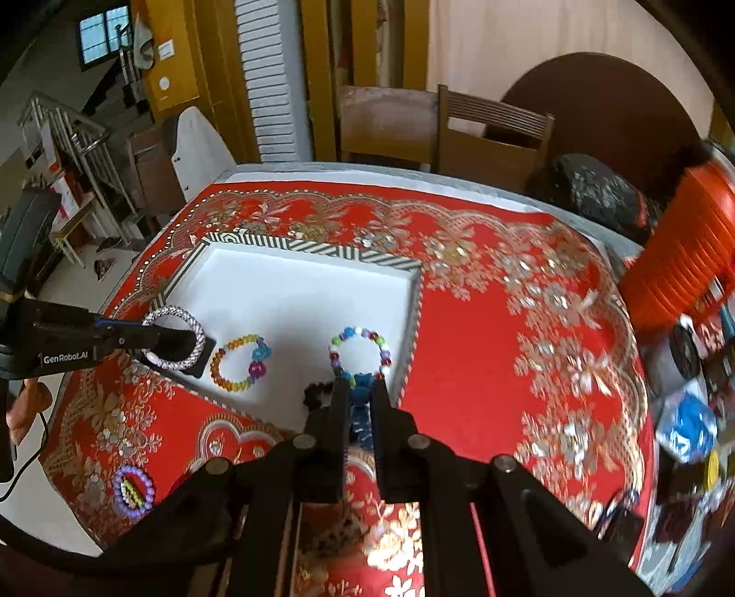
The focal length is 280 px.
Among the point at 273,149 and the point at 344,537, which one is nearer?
the point at 344,537

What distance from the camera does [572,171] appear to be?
52.6 centimetres

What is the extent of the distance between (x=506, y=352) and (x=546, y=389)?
0.07 metres

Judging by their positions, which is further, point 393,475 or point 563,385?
point 563,385

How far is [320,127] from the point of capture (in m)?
0.94

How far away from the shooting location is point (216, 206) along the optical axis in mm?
506

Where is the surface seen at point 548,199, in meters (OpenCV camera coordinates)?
(0.600, -0.355, 0.667)

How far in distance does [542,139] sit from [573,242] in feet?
1.87

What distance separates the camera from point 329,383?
27.8 centimetres

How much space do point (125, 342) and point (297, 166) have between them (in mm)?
571

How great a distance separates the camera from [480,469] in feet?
0.20

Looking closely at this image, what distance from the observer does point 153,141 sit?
727 mm

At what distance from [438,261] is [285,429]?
0.30 m

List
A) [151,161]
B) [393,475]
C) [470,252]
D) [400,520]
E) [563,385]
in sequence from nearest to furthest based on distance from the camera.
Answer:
[393,475] → [400,520] → [563,385] → [470,252] → [151,161]

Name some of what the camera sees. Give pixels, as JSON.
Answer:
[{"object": "blue bracelet", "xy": [361, 404]}]

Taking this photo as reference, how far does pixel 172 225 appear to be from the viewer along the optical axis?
0.48 m

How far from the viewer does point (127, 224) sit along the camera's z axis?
1680mm

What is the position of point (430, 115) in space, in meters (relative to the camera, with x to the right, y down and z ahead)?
(0.251, -0.657, 0.740)
